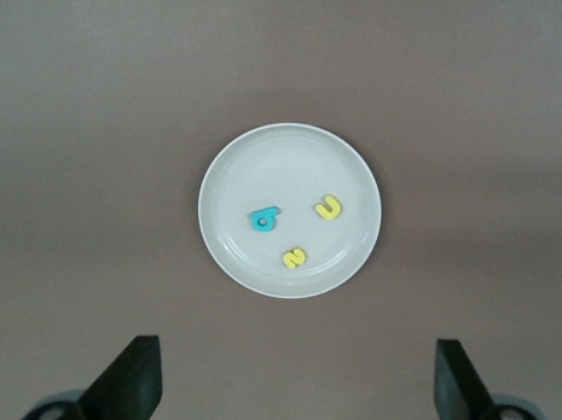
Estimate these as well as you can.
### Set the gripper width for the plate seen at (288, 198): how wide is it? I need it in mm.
198 mm

